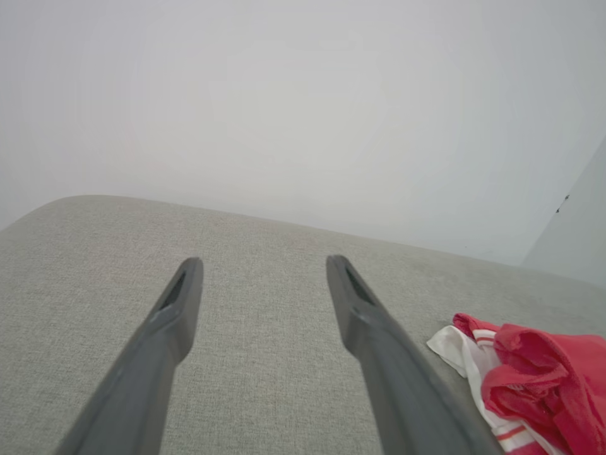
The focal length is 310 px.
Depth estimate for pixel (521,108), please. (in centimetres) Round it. About 66 centimetres.
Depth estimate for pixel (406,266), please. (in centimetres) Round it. About 42 centimetres.
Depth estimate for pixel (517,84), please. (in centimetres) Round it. About 63 centimetres.
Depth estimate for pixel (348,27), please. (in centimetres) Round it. About 53 centimetres.
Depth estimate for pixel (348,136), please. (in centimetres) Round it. About 63 centimetres.
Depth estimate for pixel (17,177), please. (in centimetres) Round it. About 57 centimetres.
